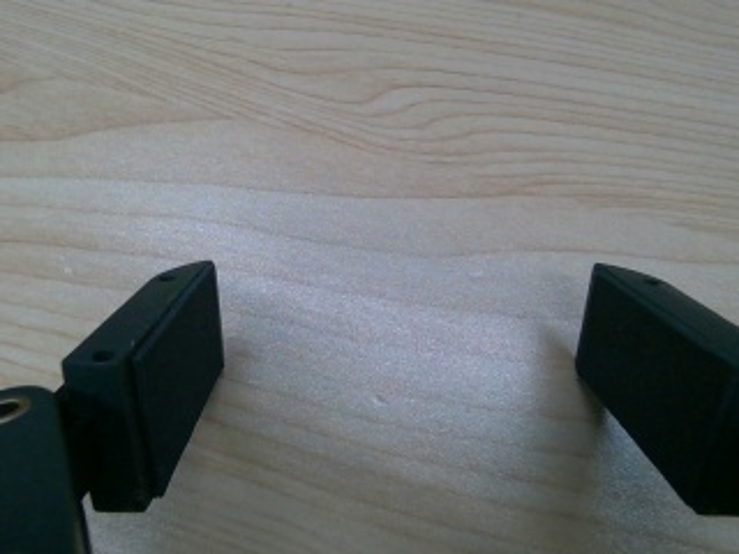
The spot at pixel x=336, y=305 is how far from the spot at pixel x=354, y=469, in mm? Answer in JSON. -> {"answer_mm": 34}
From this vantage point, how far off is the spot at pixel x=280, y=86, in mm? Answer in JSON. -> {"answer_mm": 139}
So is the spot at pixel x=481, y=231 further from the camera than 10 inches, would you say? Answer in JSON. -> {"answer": false}
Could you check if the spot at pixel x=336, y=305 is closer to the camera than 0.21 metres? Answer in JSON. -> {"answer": true}
